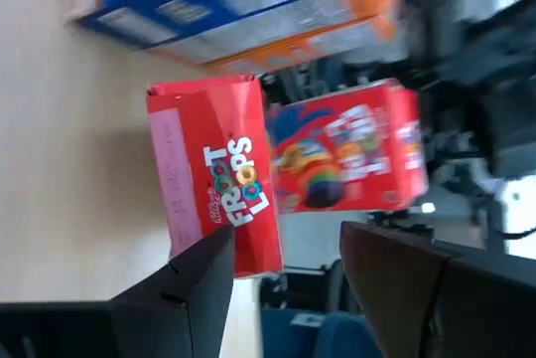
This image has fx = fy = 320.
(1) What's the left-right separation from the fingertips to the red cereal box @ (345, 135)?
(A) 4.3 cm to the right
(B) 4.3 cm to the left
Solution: (A)
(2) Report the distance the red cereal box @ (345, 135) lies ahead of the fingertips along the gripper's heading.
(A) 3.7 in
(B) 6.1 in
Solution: (A)
